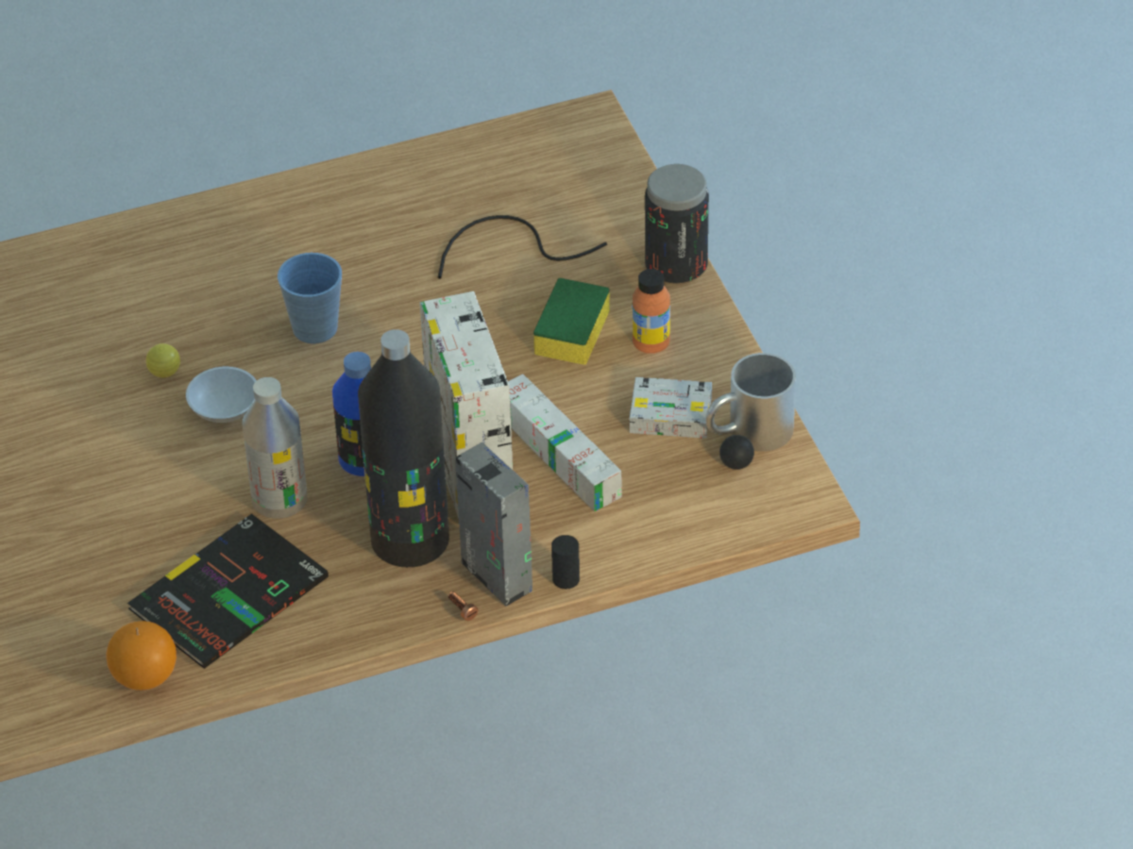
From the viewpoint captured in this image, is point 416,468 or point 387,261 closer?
point 416,468

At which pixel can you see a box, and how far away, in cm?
[494, 524], 370.0 cm

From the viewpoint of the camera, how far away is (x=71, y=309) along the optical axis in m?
4.12

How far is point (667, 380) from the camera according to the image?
13.065 ft

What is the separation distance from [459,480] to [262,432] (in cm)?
23.3

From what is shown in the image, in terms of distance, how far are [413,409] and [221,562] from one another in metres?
0.32

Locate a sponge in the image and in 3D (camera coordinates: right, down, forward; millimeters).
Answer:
(571,321), at (6, -121, 4037)

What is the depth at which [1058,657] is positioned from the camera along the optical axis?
466.5cm

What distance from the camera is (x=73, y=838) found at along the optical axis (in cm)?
448.1

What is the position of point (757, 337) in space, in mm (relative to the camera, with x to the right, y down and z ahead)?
(283, -129, 5107)

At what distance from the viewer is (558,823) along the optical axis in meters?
4.48

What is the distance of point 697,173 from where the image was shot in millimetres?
4071

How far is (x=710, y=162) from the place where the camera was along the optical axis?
211.85 inches

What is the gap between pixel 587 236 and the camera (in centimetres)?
419.5

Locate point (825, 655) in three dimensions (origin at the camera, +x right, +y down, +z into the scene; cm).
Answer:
(35.1, 31.3, 467.5)

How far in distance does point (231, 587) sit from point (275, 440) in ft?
0.56

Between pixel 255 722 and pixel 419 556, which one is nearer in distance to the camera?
pixel 419 556

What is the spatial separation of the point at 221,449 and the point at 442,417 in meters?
0.29

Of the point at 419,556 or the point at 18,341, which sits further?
the point at 18,341
